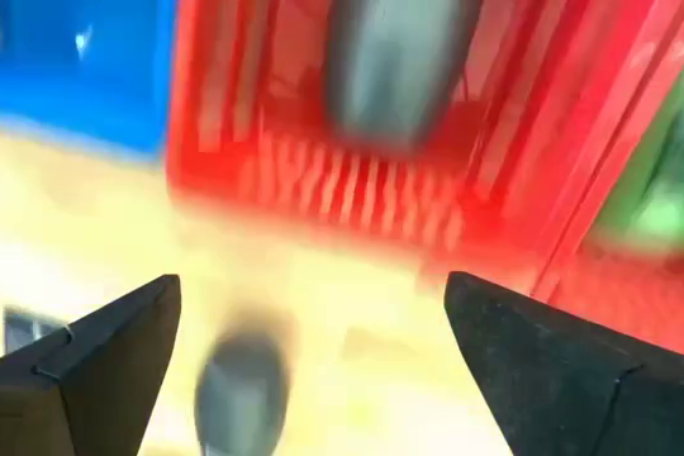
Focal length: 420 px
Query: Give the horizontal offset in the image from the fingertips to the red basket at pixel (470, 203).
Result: right: 2.4 in
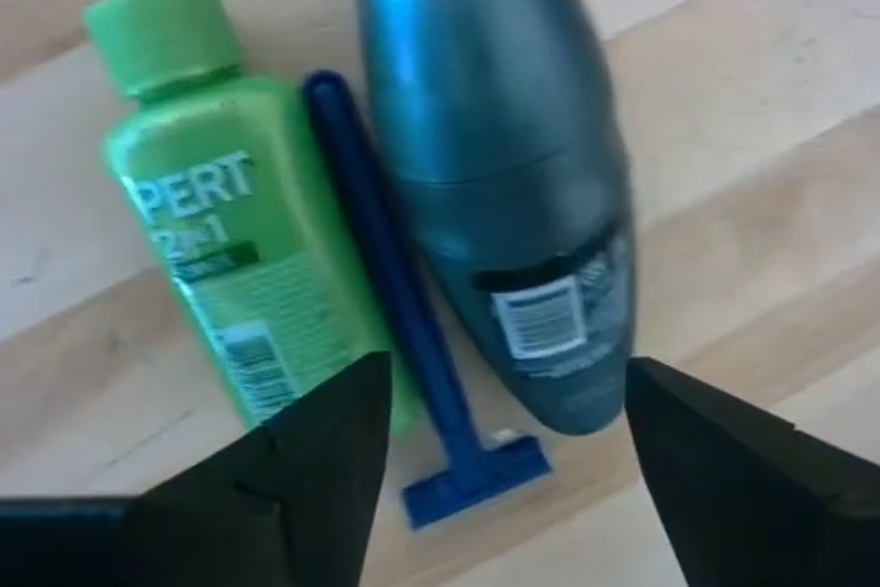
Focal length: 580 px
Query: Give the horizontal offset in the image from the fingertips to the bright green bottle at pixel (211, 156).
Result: left: 2.1 in
